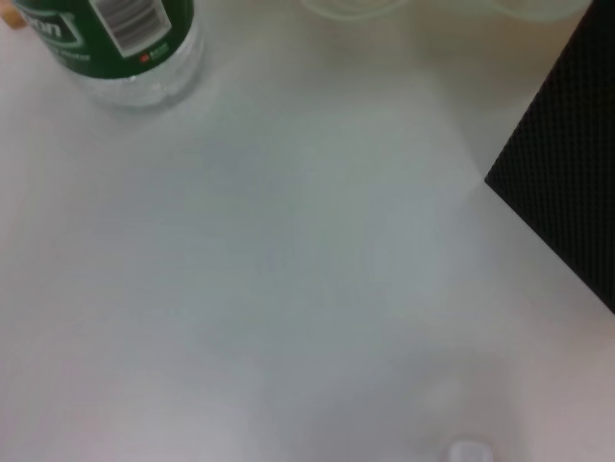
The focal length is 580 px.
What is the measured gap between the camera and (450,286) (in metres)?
0.220

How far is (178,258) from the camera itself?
22.8cm

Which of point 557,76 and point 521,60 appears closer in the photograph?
point 557,76

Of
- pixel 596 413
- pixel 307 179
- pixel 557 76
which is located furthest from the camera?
pixel 307 179

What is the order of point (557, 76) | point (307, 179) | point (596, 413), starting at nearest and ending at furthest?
point (557, 76), point (596, 413), point (307, 179)

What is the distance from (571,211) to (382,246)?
6.8 centimetres

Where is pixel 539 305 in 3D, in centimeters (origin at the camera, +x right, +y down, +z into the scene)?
(8.3, 2.7, 21.7)

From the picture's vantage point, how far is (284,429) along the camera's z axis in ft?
0.680

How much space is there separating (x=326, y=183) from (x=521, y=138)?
7.7 cm

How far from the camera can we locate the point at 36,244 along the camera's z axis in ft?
0.761

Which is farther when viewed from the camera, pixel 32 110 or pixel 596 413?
pixel 32 110

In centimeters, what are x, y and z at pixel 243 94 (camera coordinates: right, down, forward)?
(-3.0, -5.9, 24.9)

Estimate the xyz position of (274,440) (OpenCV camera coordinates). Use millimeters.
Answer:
(-14, 73, 206)

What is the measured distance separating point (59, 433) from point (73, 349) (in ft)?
0.097

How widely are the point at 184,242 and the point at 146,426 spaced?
0.227 feet

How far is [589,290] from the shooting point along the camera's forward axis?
0.218 metres

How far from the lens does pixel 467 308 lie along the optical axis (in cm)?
21.7

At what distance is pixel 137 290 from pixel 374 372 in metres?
0.095

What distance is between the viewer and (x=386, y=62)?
0.250 meters

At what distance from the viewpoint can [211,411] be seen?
0.210 meters

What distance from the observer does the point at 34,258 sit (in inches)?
9.06

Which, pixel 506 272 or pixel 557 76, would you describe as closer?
pixel 557 76

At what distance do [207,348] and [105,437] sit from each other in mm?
46
